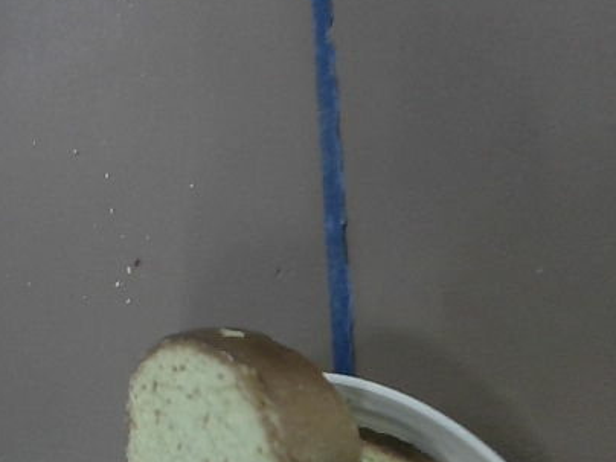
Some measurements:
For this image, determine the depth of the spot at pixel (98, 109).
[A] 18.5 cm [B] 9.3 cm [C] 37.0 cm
[C] 37.0 cm
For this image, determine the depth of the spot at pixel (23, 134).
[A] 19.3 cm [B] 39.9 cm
[B] 39.9 cm
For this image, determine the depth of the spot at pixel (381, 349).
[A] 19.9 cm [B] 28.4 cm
[B] 28.4 cm
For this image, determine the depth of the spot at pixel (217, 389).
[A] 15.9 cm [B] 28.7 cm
[A] 15.9 cm
